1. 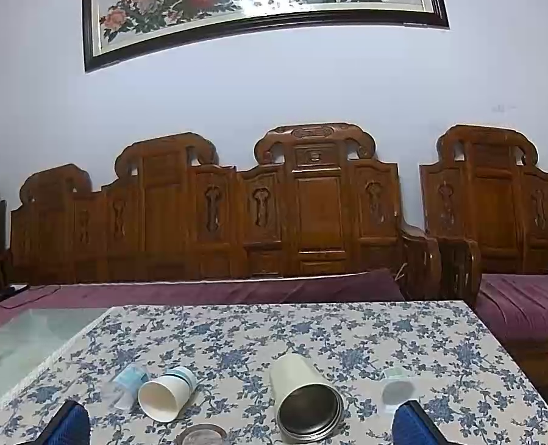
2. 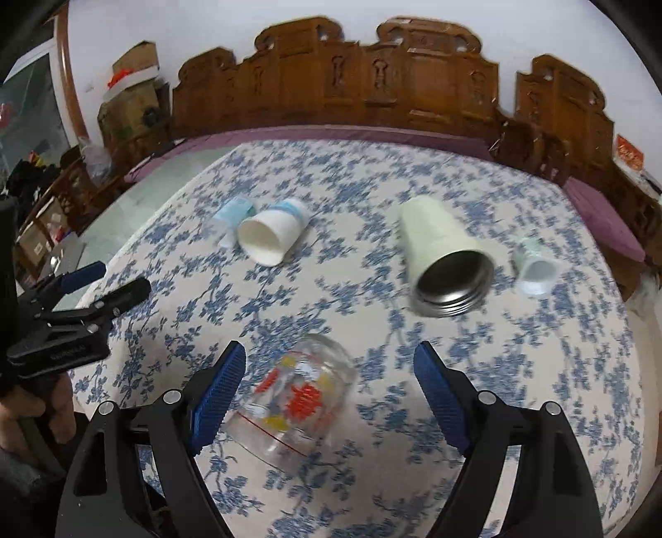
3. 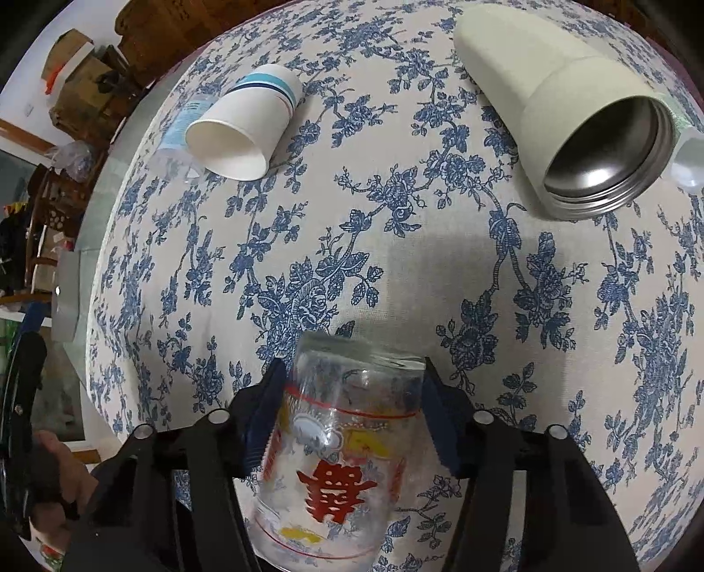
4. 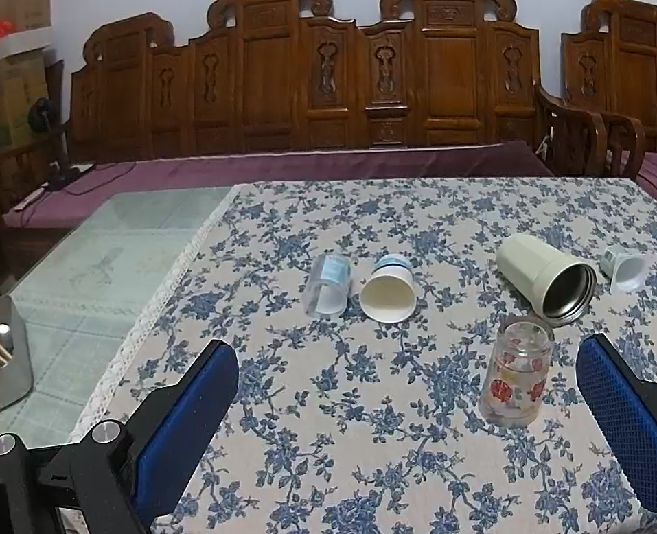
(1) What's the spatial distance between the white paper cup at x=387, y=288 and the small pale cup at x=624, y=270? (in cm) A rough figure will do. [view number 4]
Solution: 35 centimeters
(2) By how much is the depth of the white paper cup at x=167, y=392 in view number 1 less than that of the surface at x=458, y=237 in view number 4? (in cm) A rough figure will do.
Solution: 21 centimeters
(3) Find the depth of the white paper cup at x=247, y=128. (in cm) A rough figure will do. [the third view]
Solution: 13 centimeters
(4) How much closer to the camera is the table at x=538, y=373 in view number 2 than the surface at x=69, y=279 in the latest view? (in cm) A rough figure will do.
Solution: 52 centimeters
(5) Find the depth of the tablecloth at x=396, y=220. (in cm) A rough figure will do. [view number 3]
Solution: 14 centimeters
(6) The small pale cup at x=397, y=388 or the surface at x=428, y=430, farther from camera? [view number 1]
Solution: The small pale cup at x=397, y=388
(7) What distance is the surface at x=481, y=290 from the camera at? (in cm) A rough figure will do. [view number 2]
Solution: 24 centimeters
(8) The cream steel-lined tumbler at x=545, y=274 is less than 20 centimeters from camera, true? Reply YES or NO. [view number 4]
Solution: NO
